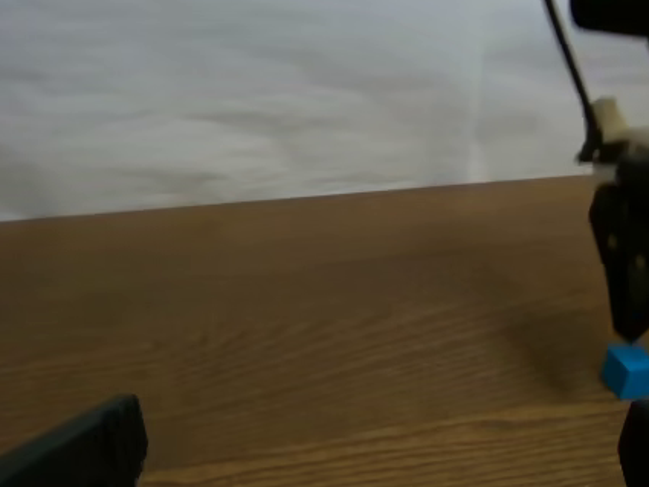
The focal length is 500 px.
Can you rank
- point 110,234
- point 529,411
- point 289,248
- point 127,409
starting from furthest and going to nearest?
1. point 110,234
2. point 289,248
3. point 529,411
4. point 127,409

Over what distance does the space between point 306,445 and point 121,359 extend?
169 millimetres

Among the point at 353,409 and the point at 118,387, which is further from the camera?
the point at 118,387

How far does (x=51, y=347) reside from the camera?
1.354ft

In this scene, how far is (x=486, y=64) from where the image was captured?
0.591 metres

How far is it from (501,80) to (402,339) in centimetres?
38.7

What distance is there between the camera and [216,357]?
388mm

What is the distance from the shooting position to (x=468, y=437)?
0.989 feet

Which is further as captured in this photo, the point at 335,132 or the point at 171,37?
the point at 335,132

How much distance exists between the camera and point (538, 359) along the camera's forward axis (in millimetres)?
357

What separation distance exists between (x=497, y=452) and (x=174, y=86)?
1.624ft

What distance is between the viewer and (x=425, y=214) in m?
0.590

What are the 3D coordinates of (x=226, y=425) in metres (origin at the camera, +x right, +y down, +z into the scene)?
(-0.062, 0.118, 0.328)

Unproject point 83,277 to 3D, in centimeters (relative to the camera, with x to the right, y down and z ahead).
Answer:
(-23.3, 3.3, 50.8)

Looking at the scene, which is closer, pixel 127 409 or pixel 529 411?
pixel 127 409

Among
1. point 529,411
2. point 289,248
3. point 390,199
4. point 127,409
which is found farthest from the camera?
point 390,199

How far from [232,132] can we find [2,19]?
0.242m

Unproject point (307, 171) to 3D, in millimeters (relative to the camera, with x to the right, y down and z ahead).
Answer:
(-20, -92, 641)

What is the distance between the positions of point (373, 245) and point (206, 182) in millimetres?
236

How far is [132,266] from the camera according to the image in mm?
521

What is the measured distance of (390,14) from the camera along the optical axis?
55.5 centimetres

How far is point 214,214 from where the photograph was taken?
62.2 centimetres

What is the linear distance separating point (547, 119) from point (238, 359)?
0.506 meters
